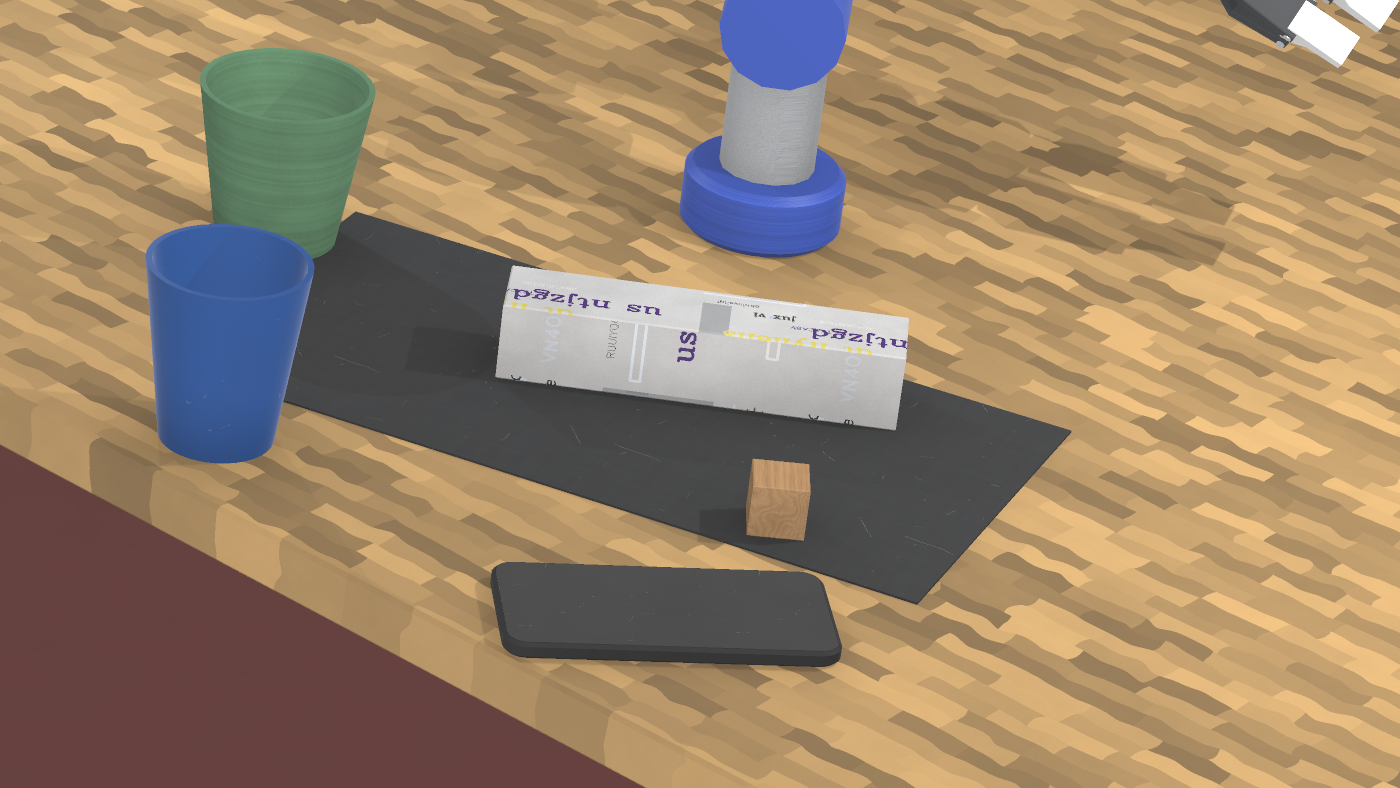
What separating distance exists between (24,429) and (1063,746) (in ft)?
1.746

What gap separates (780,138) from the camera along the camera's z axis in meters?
2.764

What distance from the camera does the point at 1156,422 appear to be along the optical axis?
2.667 m

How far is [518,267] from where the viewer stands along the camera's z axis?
264.4cm

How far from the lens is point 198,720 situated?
4.022 m

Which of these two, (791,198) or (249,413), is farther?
(791,198)

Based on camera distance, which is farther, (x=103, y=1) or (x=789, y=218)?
(x=103, y=1)

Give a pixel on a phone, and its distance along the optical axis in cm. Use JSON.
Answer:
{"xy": [664, 614], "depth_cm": 242.6}

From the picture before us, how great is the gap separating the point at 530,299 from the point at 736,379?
0.354 feet

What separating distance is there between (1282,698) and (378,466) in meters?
0.441

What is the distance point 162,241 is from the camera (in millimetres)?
2513

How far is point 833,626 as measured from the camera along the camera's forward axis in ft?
7.986

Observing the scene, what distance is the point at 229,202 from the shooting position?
2.698m

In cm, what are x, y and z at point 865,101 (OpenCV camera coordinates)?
(9.2, -16.2, 296.9)

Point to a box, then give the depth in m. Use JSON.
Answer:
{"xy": [702, 347], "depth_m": 2.610}

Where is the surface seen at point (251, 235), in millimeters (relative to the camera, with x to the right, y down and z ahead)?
(-212, -75, 2534)

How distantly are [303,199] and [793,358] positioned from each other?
27.0 cm

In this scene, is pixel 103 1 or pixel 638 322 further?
pixel 103 1

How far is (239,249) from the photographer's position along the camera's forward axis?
2537 millimetres
